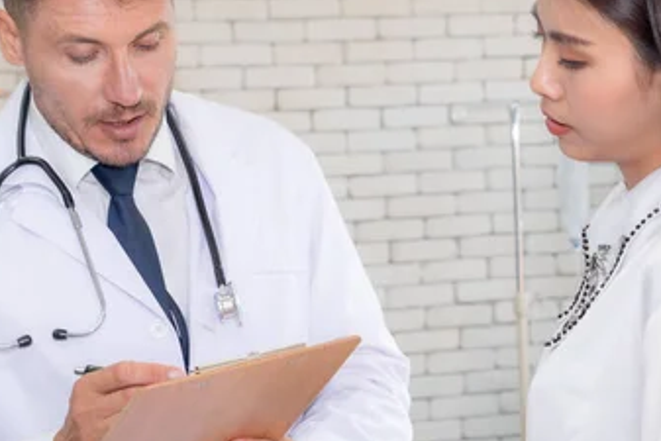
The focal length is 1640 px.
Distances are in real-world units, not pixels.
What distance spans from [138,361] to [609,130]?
0.63 m

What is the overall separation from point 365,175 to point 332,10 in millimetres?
599

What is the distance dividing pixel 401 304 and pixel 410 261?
0.16 m

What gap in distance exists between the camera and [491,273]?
6066 mm

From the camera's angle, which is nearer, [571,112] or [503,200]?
[571,112]

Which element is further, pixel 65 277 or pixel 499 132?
pixel 499 132

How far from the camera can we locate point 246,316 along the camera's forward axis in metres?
2.18

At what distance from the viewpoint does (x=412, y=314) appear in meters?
5.95

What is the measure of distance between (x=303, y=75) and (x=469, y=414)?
4.57 feet

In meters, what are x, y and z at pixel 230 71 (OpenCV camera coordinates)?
(-0.35, -0.52, 5.69)

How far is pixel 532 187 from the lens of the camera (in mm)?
6151

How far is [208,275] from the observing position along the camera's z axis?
2.20m

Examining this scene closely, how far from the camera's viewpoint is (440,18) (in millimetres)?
5978

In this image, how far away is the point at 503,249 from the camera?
6079 millimetres

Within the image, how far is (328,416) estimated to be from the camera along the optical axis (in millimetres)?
2183

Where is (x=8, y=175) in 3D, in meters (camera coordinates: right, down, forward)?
(-0.42, -0.06, 2.15)

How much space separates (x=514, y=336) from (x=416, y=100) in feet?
3.13

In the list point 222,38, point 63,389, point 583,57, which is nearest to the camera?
point 583,57

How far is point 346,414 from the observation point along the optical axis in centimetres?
218

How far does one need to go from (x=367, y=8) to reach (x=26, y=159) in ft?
12.5

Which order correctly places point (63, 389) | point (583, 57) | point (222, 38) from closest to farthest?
point (583, 57) → point (63, 389) → point (222, 38)

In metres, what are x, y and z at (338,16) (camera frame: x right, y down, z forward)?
(0.03, -0.72, 5.83)

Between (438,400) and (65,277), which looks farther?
(438,400)
